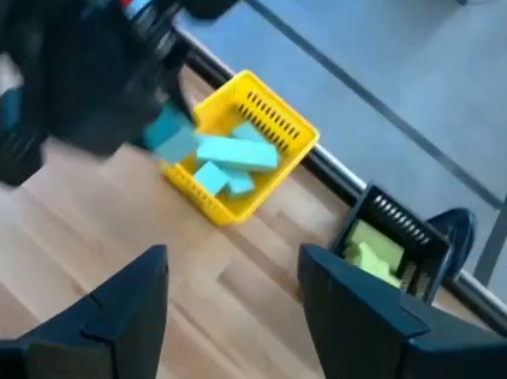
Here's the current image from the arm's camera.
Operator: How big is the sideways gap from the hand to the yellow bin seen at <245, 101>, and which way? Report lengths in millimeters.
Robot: That's 41 millimeters right.
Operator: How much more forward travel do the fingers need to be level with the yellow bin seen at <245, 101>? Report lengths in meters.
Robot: The yellow bin seen at <245, 101> is 0.369 meters ahead.
